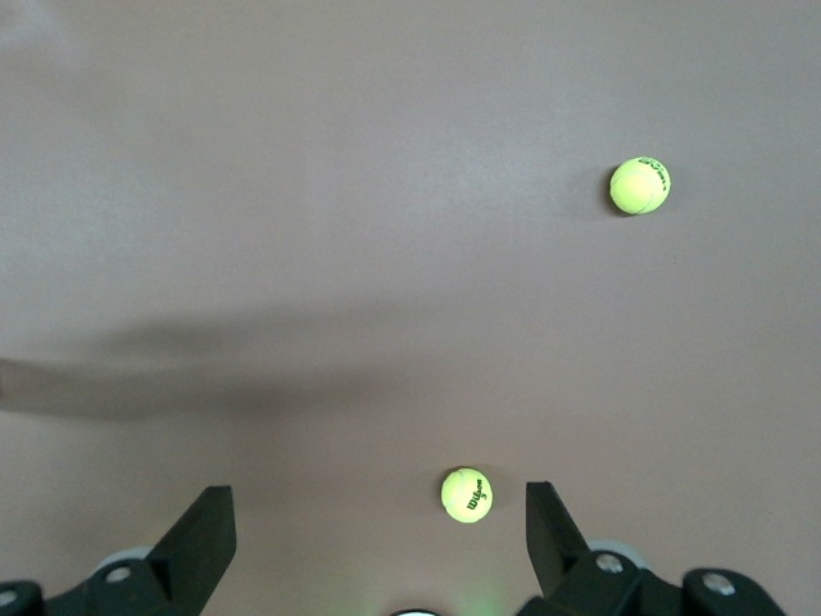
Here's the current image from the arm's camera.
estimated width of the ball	0.069 metres
